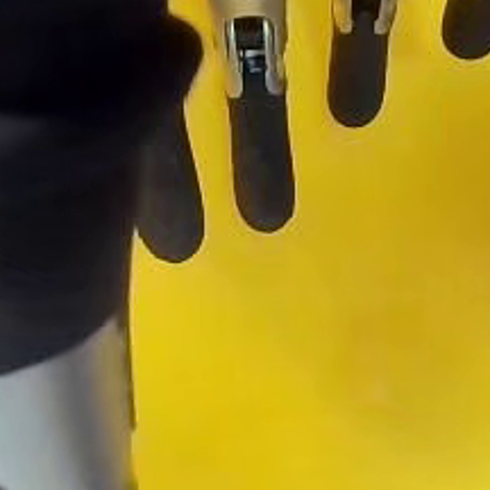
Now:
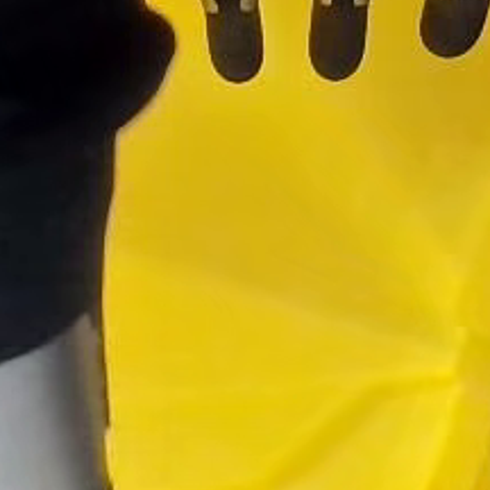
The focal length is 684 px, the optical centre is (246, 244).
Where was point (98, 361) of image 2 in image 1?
on the gripper
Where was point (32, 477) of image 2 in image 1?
on the gripper
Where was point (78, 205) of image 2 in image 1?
on the gripper
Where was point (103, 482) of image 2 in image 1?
on the gripper
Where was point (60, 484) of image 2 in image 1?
on the gripper
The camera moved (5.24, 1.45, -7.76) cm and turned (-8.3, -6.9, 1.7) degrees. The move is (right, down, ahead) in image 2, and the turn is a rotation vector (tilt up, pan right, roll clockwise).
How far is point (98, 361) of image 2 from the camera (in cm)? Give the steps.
Match in image 1: it moves with the camera, so can't triangulate
Depth by eye ≈ 6.8 cm
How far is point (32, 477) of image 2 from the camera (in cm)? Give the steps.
Match in image 1: it moves with the camera, so can't triangulate
Depth by eye ≈ 6.6 cm
